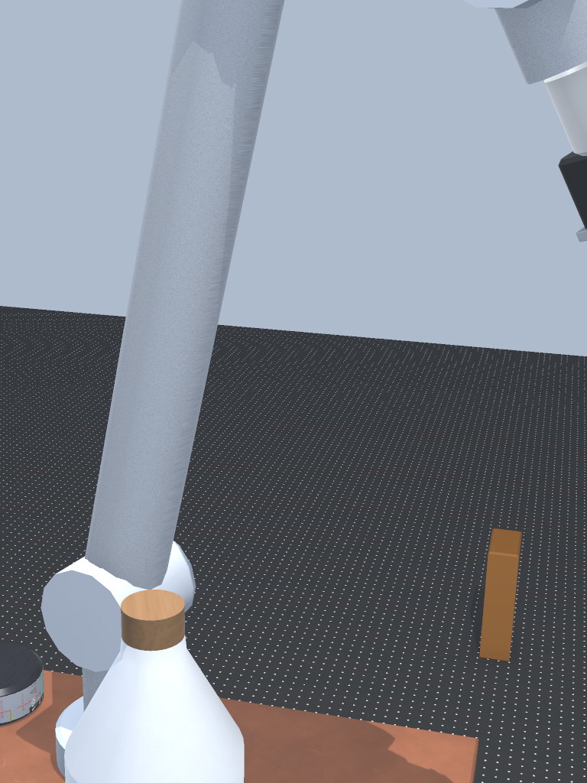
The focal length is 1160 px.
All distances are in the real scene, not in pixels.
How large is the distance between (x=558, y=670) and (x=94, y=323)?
3.306m

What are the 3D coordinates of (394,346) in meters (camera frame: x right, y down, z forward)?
(0.450, -0.199, 5.168)

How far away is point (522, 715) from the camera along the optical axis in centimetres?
248.5

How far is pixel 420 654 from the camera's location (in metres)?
2.711

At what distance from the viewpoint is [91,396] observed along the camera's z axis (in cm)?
441.9

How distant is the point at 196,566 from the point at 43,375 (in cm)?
179.8

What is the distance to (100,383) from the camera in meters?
4.572

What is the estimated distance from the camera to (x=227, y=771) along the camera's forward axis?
55.3 cm

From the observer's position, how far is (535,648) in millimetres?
2750

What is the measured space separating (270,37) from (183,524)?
272.5 centimetres

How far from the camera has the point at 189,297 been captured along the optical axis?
2.507 ft

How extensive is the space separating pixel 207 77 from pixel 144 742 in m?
0.390

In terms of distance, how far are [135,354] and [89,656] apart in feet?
0.791

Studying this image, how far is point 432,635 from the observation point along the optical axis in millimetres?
2792

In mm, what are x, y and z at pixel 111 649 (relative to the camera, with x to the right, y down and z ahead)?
(-134, 190, 854)

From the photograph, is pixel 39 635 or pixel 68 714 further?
pixel 39 635

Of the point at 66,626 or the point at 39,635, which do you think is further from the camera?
the point at 39,635

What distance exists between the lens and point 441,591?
300.6cm

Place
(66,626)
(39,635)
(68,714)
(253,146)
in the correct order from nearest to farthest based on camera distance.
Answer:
(253,146) → (66,626) → (68,714) → (39,635)

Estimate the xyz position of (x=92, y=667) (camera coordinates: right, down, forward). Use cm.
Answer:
(-15.0, 20.6, 86.9)

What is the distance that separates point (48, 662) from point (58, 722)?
178.4cm

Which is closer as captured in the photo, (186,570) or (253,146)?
(253,146)

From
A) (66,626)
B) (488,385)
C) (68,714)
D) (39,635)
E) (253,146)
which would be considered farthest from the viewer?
(488,385)
